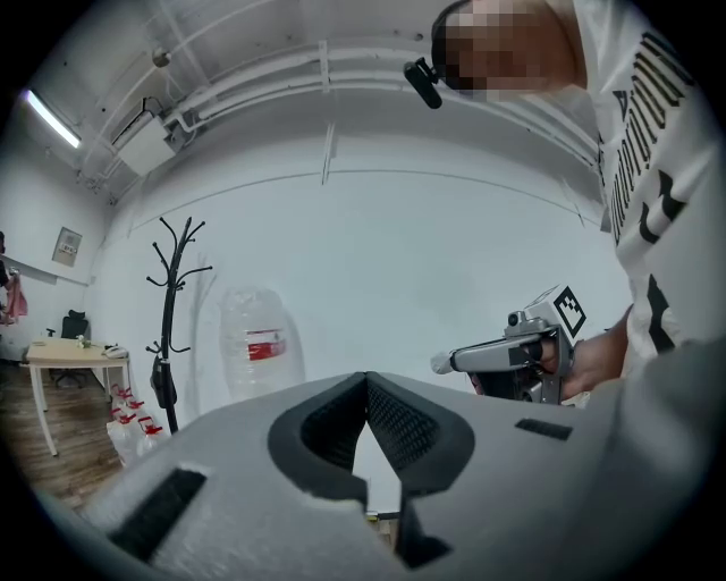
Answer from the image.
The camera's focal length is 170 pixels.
**Question:** Camera distance of the point at (391,168) in centimeters?
**Answer:** Looks like 98.8 cm.

**Question:** Relative to the camera, is the point at (248,377) nearer than the point at (415,264)? (yes/no)
**Answer:** Yes.

**Question:** At what distance from the camera does the point at (295,241) appear in centimeters?
**Answer:** Close to 88.0 cm.

**Question:** How much distance lies between the point at (415,264) and the point at (248,377), point to point in centimeters?
**Answer:** Roughly 86.5 cm in a straight line.

**Question:** Judging from the image, how far is the point at (391,168) from the point at (221,338) in centimeters?
**Answer:** Best guess: 130.6 cm.

